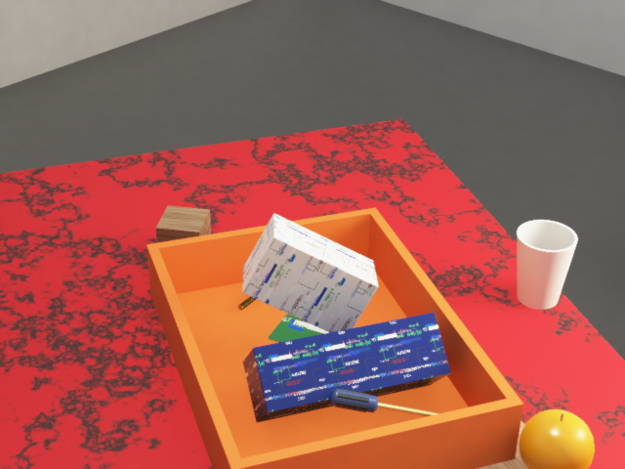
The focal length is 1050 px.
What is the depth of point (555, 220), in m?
3.212
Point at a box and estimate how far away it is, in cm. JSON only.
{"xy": [345, 365], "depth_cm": 109.6}
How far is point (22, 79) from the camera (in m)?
4.021
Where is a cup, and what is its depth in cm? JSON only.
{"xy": [543, 265], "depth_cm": 126.8}
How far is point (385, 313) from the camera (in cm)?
129.5
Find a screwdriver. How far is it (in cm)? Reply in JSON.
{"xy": [367, 403], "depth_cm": 106.6}
